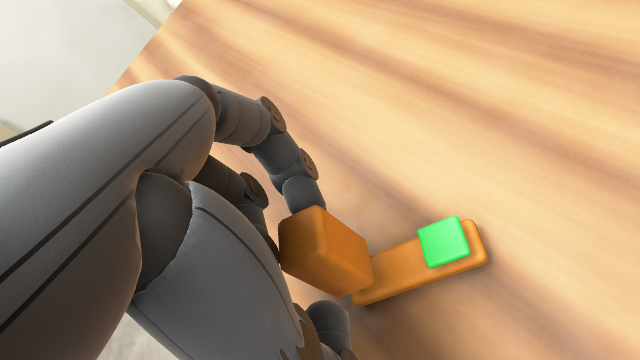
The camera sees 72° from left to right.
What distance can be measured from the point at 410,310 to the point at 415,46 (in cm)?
15.1

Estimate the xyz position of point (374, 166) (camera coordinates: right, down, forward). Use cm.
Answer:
(2.9, -0.7, 23.2)

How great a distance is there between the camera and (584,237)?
0.529 feet

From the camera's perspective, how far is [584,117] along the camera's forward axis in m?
0.181

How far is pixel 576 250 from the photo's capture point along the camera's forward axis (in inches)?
6.33

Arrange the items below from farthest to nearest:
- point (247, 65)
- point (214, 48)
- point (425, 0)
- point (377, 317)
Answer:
point (214, 48) → point (247, 65) → point (425, 0) → point (377, 317)

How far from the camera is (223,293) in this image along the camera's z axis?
0.087 metres

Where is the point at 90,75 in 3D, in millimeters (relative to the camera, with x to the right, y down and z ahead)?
(-1303, -593, 2492)

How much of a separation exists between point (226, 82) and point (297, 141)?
117 millimetres

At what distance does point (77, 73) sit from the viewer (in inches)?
96.51

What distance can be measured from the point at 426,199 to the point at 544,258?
0.186 feet

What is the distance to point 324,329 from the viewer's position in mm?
141

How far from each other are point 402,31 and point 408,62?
27mm

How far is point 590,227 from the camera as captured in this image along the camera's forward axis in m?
0.162

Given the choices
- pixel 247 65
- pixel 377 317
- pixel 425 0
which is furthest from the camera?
pixel 247 65

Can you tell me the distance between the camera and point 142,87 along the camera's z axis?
0.110 metres

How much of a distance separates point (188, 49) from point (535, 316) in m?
0.382

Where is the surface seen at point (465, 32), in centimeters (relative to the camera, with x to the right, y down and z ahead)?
(7.9, -8.0, 23.9)

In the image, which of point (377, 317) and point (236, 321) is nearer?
point (236, 321)

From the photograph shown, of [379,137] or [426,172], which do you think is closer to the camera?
[426,172]

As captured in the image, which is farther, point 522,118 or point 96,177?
point 522,118

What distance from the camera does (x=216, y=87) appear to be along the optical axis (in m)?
0.143

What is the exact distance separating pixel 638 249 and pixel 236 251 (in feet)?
0.461
